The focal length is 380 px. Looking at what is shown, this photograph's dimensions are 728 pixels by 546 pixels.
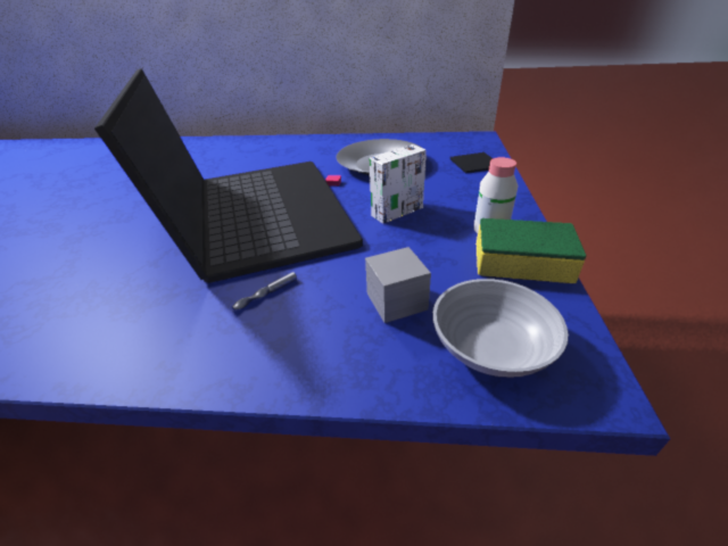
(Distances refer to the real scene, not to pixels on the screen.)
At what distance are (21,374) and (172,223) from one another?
0.198 m

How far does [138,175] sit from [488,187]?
1.274 feet

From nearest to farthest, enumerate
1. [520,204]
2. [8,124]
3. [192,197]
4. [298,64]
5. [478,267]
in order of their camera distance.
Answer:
1. [478,267]
2. [192,197]
3. [520,204]
4. [298,64]
5. [8,124]

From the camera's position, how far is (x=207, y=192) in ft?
2.068

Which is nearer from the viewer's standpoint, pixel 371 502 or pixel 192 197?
pixel 192 197

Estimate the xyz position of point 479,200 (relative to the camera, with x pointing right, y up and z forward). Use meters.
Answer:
(0.151, 0.094, 0.499)

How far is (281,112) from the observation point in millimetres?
926

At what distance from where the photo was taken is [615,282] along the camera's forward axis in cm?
136.6

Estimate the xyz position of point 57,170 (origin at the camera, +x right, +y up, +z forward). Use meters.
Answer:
(-0.623, 0.209, 0.777)

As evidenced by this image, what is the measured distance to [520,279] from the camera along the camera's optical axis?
1.446ft

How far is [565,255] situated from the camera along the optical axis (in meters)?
0.409

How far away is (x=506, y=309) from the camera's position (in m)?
0.386

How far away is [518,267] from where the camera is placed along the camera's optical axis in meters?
0.430

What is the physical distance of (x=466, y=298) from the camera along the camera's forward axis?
1.281ft

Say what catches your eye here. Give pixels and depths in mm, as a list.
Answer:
- bowl (499, 328): 377 mm
- bottle (497, 191): 471 mm
- box (397, 182): 528 mm
- laptop (225, 207): 588 mm

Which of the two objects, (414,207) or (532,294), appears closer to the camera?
(532,294)

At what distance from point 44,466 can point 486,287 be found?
3.757ft

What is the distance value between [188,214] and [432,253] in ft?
1.031
